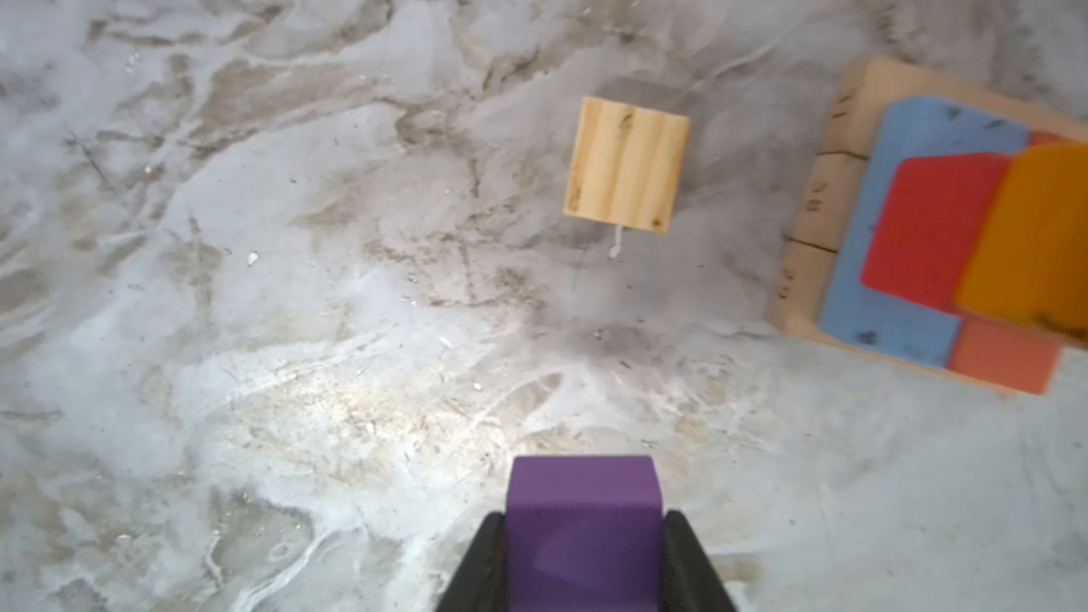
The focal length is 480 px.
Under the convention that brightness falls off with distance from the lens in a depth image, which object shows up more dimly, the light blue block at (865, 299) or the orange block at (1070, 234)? the light blue block
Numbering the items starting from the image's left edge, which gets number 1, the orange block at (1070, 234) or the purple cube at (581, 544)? the purple cube
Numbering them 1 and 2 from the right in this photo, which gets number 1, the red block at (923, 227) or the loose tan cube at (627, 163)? the red block
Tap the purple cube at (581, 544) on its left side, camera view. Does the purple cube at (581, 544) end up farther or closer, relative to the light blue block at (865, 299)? closer
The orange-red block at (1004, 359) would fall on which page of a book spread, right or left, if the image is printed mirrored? left
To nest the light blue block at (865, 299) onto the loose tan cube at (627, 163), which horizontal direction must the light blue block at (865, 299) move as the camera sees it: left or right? left
